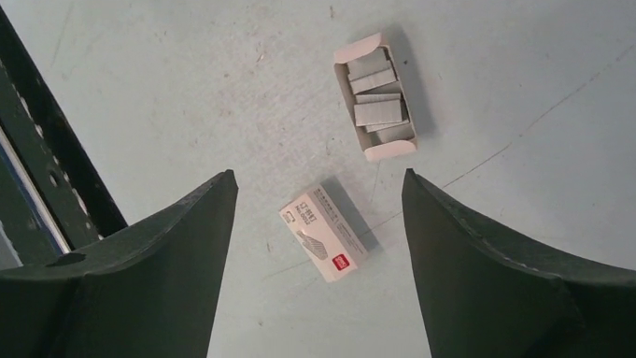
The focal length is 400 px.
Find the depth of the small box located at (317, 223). 24.1 centimeters
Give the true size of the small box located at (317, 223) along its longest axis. 5.3 centimeters
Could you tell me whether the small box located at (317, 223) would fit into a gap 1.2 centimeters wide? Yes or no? no
